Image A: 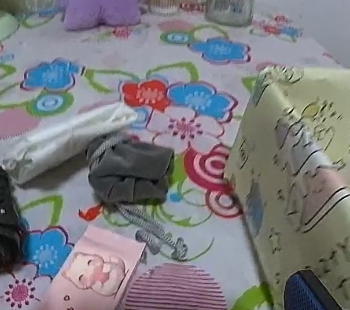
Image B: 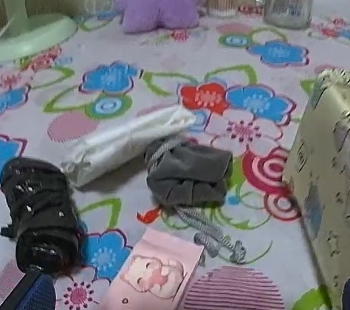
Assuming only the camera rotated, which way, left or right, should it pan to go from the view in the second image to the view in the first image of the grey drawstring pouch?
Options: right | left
right
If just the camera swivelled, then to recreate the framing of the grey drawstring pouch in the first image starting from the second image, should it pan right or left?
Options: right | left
right
